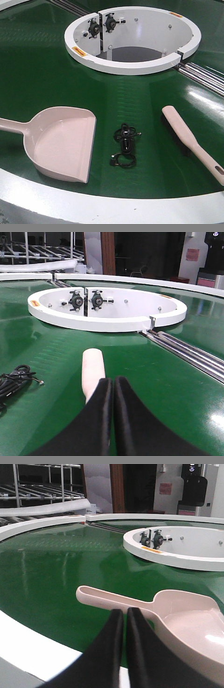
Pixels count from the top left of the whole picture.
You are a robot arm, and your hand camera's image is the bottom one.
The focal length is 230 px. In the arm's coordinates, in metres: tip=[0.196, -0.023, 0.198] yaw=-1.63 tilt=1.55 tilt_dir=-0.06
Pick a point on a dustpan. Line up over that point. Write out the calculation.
Dustpan: pixel (200, 627)
Going straight down, the gripper lands at: (124, 623)
Gap right in the image ≈ 0.148 m
Gap up in the image ≈ 0.249 m
Image right, in the arm's axes = (cos(yaw), sin(yaw)) = (cos(-1.63), sin(-1.63)) = (-0.059, -0.998)
Image up, in the arm's axes = (-sin(yaw), cos(yaw)) = (0.998, -0.059)
Move = gap right × image right + gap up × image up = 0.148 × (-0.059, -0.998) + 0.249 × (0.998, -0.059) = (0.240, -0.162) m
Goal = tip + move = (0.196, -0.023) + (0.240, -0.162) = (0.436, -0.185) m
Length of the move = √(0.240² + (-0.162)²) = 0.290 m
Lined up before moving (within 0.02 m)? 0.290 ≥ 0.02, so no
